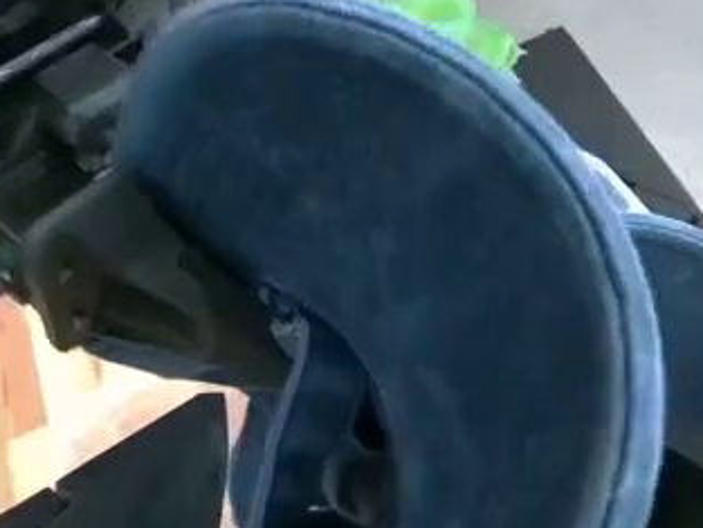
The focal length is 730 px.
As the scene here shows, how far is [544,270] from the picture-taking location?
82 millimetres

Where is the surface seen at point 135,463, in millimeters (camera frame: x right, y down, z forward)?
(-24, 22, 79)

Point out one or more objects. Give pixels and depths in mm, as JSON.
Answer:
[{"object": "curved brim", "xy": [403, 183], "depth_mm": 97}]

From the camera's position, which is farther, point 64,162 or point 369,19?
point 64,162

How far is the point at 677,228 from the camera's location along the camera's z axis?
215mm

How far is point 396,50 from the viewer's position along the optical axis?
0.291 ft

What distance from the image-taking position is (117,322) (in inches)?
6.45

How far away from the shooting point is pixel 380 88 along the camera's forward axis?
0.09 m

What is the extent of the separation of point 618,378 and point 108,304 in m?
0.12

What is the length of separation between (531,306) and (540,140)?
19 millimetres

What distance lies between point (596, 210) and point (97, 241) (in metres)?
0.11

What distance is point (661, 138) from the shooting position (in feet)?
4.38

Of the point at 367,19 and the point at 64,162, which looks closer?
the point at 367,19

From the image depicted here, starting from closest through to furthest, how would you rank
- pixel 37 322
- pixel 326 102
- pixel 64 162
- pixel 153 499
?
1. pixel 153 499
2. pixel 326 102
3. pixel 64 162
4. pixel 37 322

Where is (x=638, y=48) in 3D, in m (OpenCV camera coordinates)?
(0.561, -0.420, 1.440)

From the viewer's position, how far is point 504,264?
0.09m

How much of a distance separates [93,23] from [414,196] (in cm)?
10.1

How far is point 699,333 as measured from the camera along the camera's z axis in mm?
234
